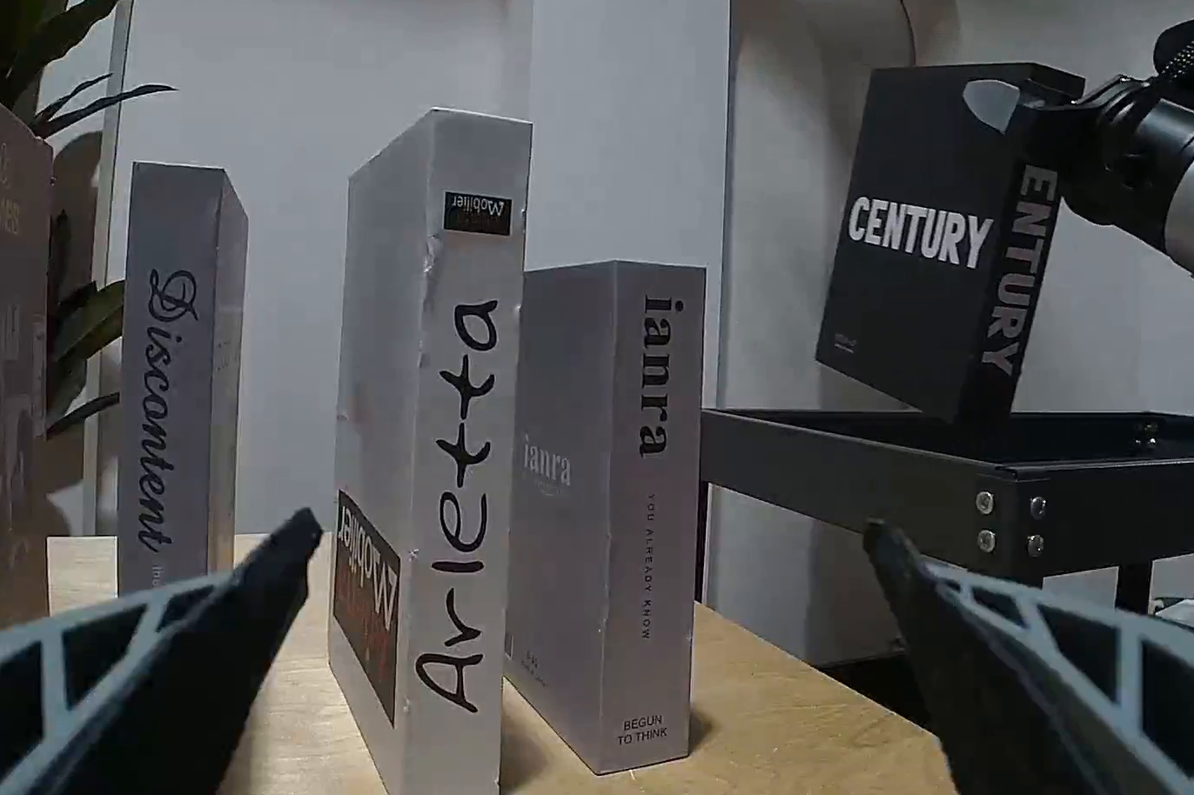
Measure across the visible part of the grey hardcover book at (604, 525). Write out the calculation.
True size ≈ 22.0 cm
Edge pixels: (595, 770), (614, 262)
Size in pixels = sqrt((614 - 595)^2 + (770 - 262)^2) = 508 px
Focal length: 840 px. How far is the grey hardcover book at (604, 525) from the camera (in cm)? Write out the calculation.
Depth = focal length * true size / size in pixels = 840 * 22.0 / 508 = 36.4 cm
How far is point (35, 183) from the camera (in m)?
0.381
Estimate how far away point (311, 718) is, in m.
0.389
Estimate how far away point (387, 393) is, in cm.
35.1
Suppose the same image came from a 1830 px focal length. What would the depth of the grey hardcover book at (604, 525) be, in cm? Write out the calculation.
Depth = focal length * true size / size in pixels = 1830 * 22.0 / 508 = 79.3 cm
